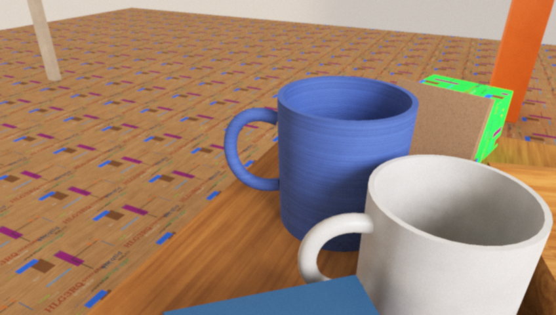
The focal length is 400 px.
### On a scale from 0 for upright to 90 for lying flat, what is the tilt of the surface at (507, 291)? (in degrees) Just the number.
0

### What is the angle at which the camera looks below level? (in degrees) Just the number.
28

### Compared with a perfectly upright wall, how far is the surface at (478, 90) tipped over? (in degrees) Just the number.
90

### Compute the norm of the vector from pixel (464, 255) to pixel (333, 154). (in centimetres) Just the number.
9.8

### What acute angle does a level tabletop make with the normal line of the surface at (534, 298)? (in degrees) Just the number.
0

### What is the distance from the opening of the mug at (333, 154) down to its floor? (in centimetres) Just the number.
9.5

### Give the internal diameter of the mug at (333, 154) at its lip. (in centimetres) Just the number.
8.7

